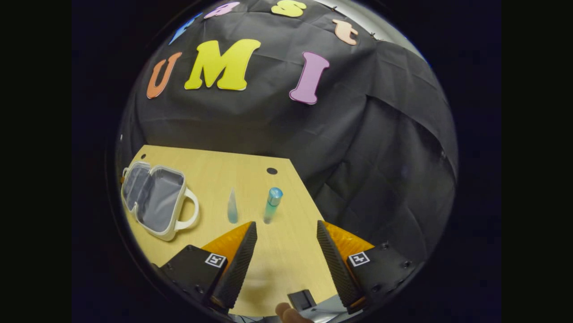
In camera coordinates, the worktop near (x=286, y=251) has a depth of 38.2 centimetres.
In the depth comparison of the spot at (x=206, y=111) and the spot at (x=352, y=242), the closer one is the spot at (x=352, y=242).
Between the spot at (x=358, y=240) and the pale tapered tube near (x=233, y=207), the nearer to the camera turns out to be the spot at (x=358, y=240).
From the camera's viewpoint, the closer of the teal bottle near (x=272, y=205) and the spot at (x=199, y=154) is the teal bottle near (x=272, y=205).
